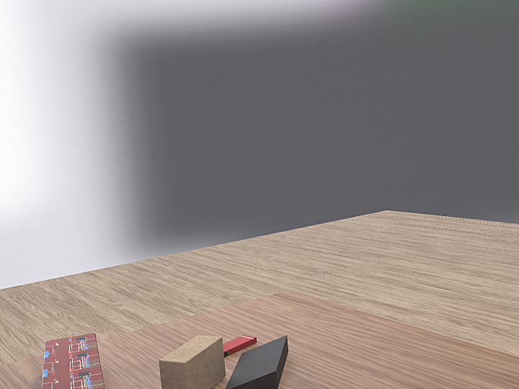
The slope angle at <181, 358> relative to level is 1 deg.
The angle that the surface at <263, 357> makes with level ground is 20 deg.
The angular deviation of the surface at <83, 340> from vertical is 90 deg.
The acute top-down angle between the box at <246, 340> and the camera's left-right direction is 49 deg.
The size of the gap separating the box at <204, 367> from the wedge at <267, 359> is 0.6 centimeters.
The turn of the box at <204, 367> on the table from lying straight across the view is 65 deg.
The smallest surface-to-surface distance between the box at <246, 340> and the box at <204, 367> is 5.2 centimeters.
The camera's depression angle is 7 deg.
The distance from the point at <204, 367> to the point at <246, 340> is 15.5 centimeters.
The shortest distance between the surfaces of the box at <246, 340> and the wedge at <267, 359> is 0.8 centimeters.
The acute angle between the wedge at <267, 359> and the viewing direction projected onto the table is 9 deg.
